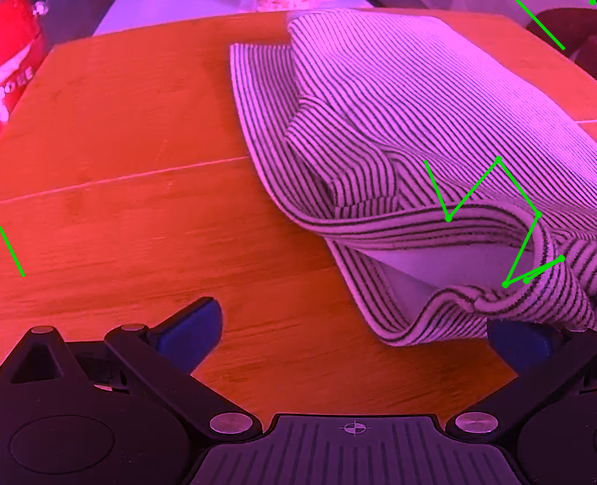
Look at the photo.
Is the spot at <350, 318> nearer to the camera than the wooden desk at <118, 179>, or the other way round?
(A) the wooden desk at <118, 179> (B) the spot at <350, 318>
(B) the spot at <350, 318>
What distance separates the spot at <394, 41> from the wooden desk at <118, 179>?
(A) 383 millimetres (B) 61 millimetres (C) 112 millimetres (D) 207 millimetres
(D) 207 millimetres
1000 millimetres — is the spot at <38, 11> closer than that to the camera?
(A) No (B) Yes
(B) Yes
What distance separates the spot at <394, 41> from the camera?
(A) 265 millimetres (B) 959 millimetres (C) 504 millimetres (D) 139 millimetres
(A) 265 millimetres
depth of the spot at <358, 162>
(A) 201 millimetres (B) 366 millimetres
(A) 201 millimetres
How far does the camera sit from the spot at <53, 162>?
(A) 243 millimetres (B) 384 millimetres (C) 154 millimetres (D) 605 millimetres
(A) 243 millimetres
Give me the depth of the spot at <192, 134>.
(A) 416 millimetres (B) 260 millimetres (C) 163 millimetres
(B) 260 millimetres
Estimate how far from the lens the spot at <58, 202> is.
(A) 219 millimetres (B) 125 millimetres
(A) 219 millimetres
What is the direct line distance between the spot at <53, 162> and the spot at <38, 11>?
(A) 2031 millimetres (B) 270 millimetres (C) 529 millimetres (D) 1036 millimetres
(C) 529 millimetres
